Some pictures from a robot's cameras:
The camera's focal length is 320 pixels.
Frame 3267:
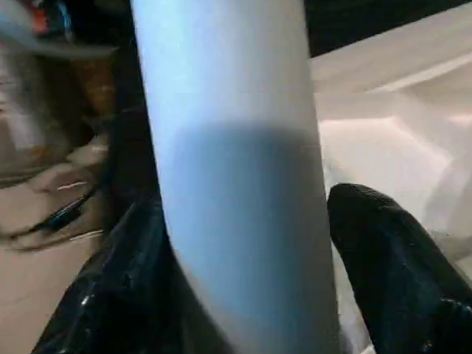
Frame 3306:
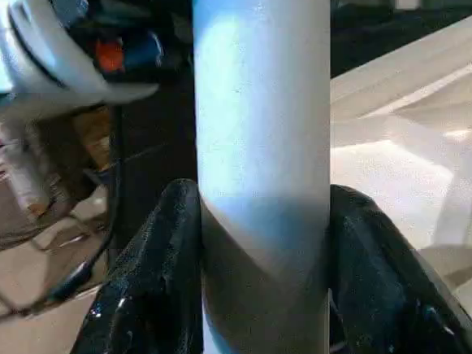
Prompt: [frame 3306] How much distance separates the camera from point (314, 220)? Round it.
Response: Approximately 9 cm.

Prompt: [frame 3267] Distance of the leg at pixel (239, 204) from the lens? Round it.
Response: 7 cm.

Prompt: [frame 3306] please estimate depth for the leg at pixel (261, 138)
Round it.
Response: Estimated at 8 cm.

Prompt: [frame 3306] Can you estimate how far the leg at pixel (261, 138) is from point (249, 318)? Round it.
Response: Somewhere around 5 cm.

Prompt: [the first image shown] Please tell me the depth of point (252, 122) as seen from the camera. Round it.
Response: It's roughly 7 cm from the lens.

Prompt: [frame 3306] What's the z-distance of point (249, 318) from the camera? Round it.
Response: 9 cm from the camera.

